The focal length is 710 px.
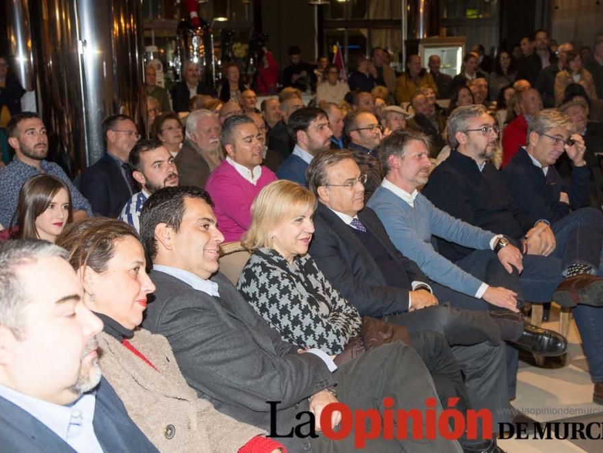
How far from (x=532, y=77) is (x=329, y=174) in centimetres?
797

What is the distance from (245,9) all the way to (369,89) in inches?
284

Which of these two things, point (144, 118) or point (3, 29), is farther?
point (3, 29)

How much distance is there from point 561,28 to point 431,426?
44.5ft

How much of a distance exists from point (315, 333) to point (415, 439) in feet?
1.57

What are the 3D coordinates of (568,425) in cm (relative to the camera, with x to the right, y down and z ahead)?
(108, 81, 292)

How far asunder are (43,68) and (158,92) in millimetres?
3717

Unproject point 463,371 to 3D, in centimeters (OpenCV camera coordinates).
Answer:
(65, 58, 288)

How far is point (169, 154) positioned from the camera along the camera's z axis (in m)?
3.44

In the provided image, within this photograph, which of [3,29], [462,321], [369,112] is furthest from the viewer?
[3,29]

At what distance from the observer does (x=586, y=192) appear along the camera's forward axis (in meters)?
4.40

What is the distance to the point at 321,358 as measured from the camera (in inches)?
86.7

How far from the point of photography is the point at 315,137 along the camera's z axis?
4.42 m

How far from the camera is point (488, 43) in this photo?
55.8ft

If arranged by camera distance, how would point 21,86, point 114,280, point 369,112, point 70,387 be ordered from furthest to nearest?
point 21,86 > point 369,112 > point 114,280 > point 70,387

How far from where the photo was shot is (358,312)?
2739 mm

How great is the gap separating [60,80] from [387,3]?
14.2 m

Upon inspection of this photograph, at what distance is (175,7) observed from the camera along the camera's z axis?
15.2 m

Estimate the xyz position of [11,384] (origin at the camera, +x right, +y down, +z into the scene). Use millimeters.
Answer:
(-486, 264, 1186)

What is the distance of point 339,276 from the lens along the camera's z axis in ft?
9.18

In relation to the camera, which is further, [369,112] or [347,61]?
[347,61]

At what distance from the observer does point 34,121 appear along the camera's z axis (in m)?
3.87

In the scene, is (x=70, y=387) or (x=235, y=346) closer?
(x=70, y=387)
